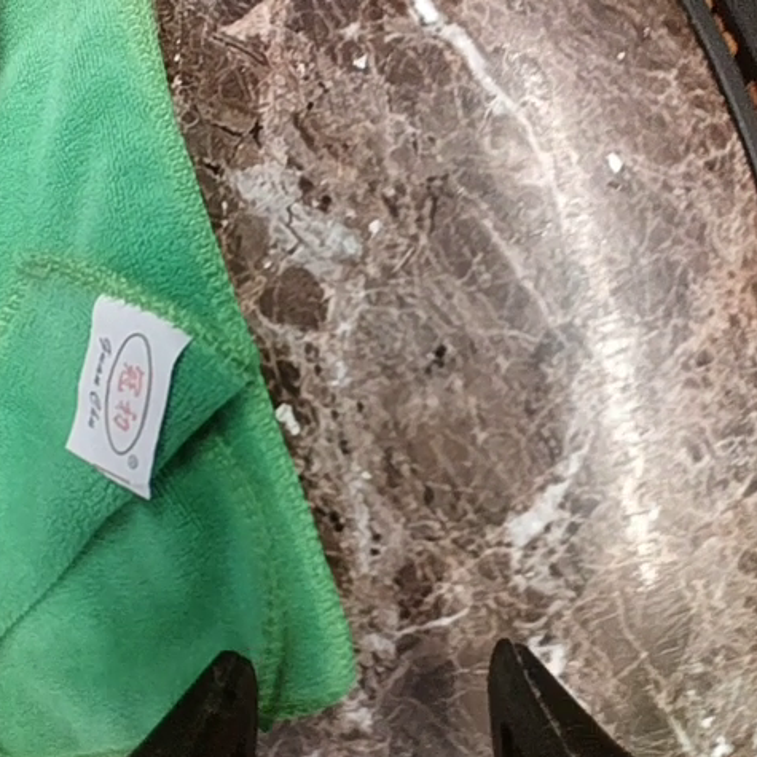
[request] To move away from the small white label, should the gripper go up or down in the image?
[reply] Down
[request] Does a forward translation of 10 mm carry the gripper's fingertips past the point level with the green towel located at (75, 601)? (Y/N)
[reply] N
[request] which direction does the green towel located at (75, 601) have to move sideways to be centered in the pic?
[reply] Right
